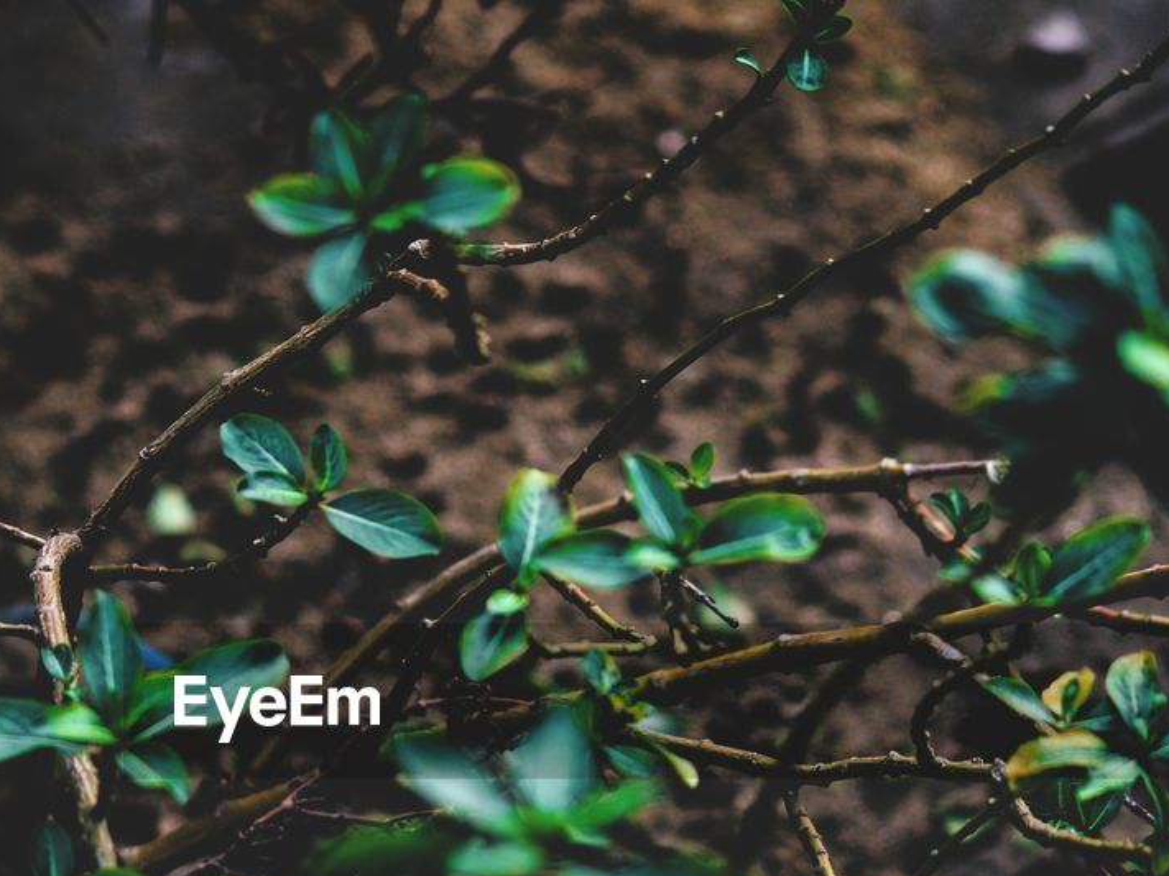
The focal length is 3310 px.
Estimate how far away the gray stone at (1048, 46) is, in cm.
156.4
